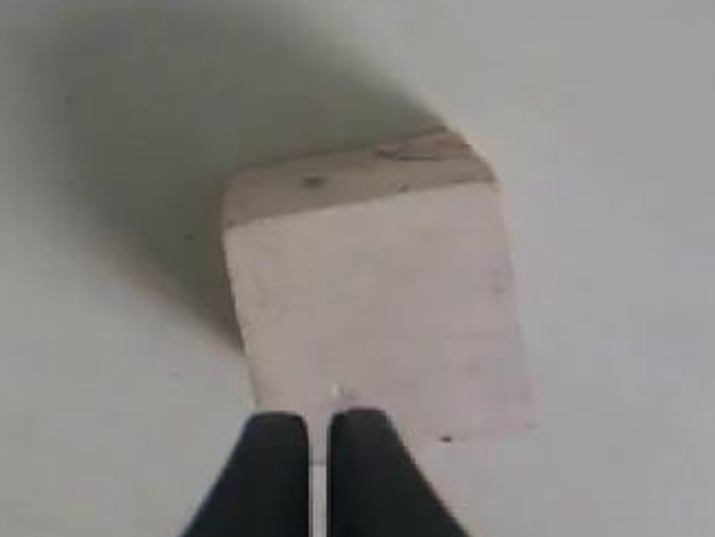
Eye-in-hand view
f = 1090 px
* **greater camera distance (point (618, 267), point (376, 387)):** Point (618, 267).
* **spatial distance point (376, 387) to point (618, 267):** 6.2 centimetres.
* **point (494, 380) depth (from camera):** 16.2 centimetres.
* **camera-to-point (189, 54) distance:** 18.4 centimetres.
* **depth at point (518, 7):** 18.6 centimetres.
